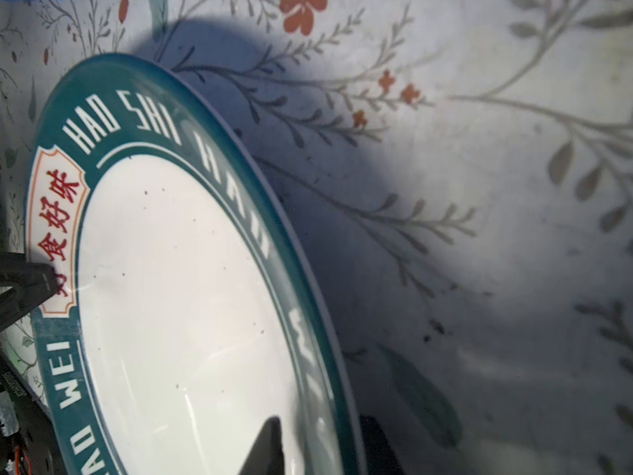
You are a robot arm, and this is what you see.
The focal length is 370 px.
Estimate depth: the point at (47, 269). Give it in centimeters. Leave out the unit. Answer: 18.3
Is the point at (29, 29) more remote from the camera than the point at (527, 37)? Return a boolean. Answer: true
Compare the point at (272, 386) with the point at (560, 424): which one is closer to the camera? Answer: point at (560, 424)
